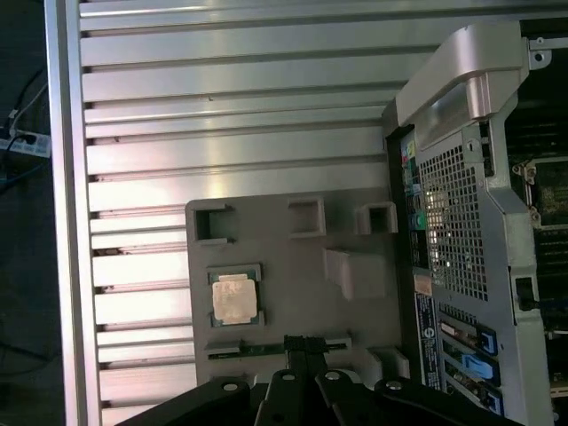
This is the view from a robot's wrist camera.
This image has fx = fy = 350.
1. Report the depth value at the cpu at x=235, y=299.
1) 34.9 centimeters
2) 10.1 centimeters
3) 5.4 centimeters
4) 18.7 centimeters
1) 34.9 centimeters
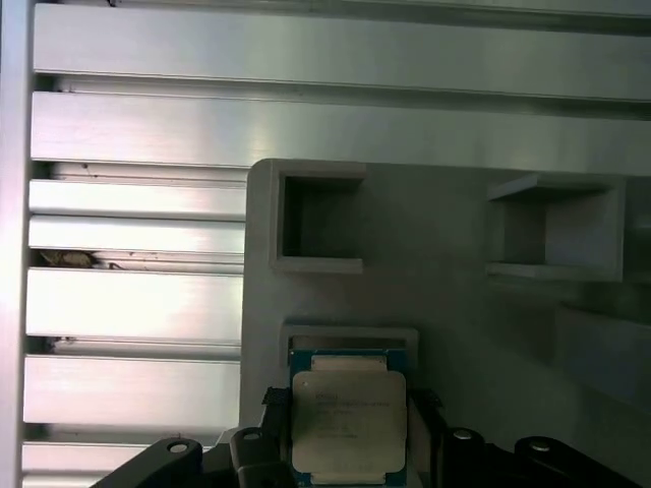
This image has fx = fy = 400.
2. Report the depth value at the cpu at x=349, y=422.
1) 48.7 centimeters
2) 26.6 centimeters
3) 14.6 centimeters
3) 14.6 centimeters
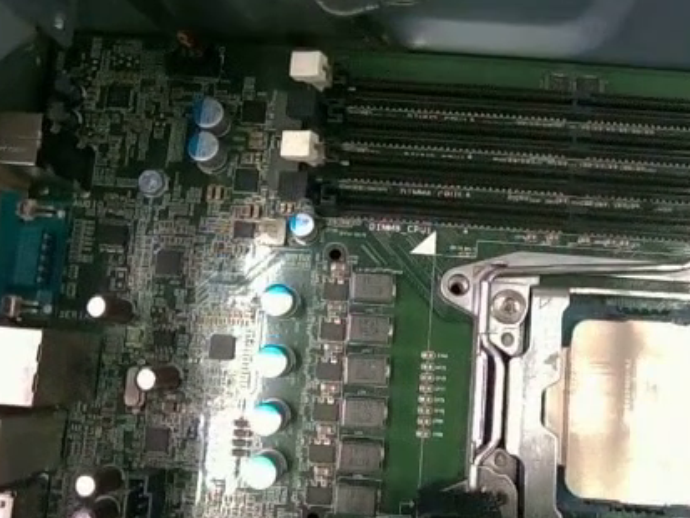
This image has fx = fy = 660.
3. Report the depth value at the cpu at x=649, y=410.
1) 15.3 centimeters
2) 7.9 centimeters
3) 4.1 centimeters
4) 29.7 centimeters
1) 15.3 centimeters
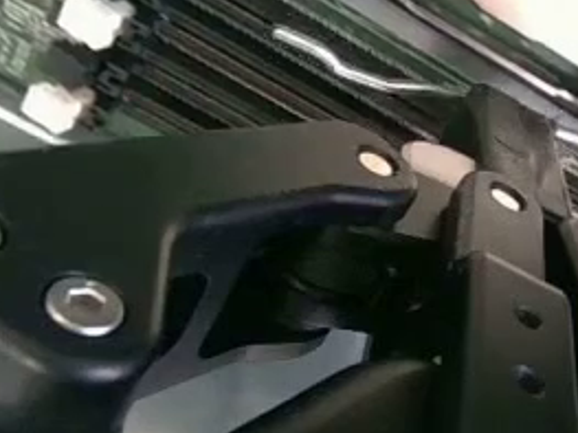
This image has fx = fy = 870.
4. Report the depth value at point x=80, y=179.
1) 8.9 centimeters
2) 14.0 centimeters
1) 8.9 centimeters
